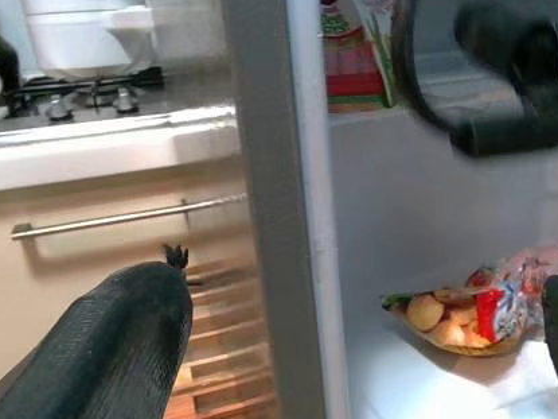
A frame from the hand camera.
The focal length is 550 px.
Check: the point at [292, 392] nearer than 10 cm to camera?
no
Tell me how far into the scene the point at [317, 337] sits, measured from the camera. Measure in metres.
Looks like 0.245 m.
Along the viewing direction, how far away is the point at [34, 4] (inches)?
The camera is 32.9 in from the point at [34, 4].
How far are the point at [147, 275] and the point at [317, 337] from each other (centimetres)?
Just about 17.0 cm.
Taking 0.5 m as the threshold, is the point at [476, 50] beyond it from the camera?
no
